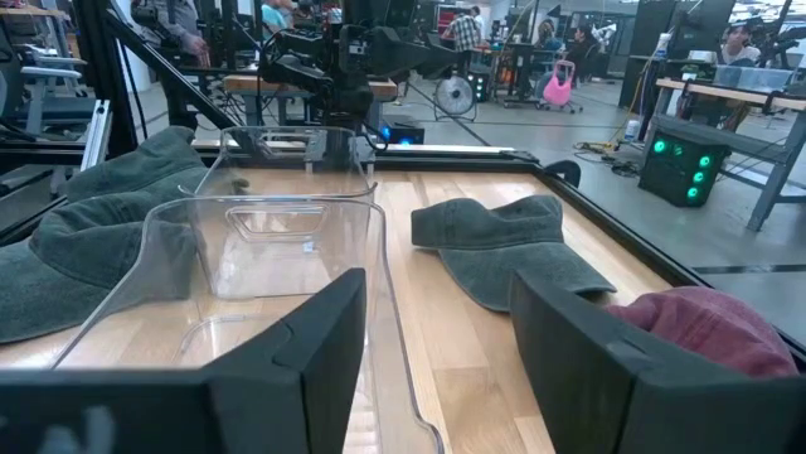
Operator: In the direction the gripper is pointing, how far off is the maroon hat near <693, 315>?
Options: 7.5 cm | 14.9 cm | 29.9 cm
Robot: 14.9 cm
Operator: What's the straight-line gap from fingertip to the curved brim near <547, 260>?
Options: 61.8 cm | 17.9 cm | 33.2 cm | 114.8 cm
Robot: 33.2 cm
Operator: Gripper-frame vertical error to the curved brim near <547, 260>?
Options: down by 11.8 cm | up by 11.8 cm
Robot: down by 11.8 cm
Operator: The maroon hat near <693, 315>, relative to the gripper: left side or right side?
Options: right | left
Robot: right
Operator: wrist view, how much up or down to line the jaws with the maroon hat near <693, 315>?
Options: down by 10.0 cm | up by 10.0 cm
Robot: down by 10.0 cm
